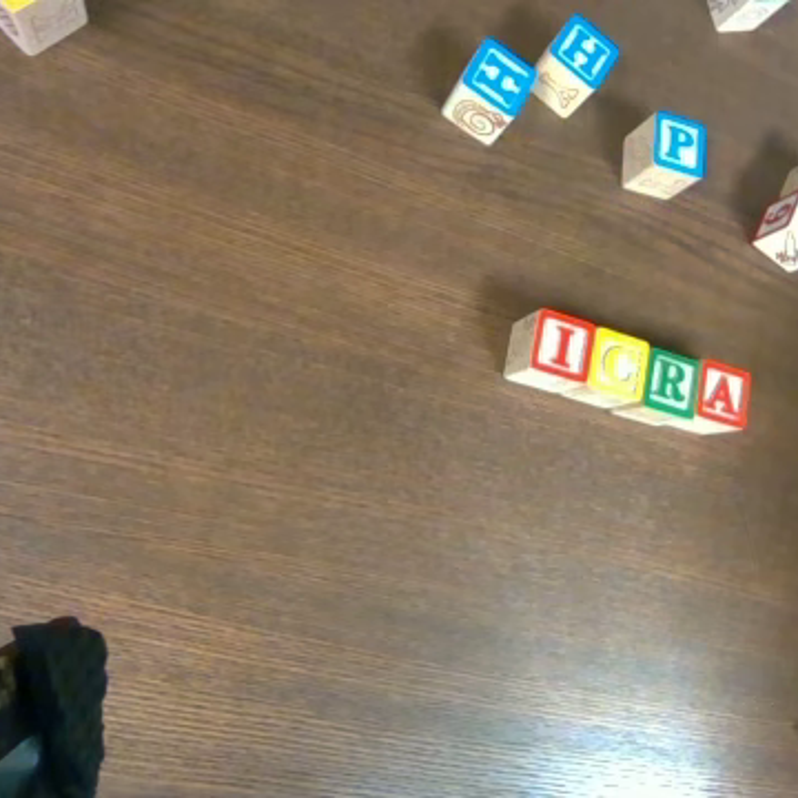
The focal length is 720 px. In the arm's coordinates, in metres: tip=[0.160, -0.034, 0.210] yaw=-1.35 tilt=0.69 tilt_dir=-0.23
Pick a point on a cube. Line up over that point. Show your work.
Cube: pixel (486, 100)
Going straight down, the gripper lands at: (275, 552)
Offset right in the picture ≈ 0.081 m
Offset up in the picture ≈ 0.206 m
Picture right, in the arm's axes = (cos(yaw), sin(yaw)) = (cos(-1.35), sin(-1.35)) = (0.219, -0.976)
Picture up, in the arm's axes = (-sin(yaw), cos(yaw)) = (0.976, 0.219)
Move = offset right * picture right + offset up * picture up = 0.081 * (0.219, -0.976) + 0.206 * (0.976, 0.219) = (0.219, -0.034) m
Goal = tip + move = (0.160, -0.034) + (0.219, -0.034) = (0.379, -0.068) m
Length of the move = sqrt(0.219^2 + (-0.034)^2) = 0.222 m
Lined up before moving (within 0.02 m)? 0.222 >= 0.02, so no
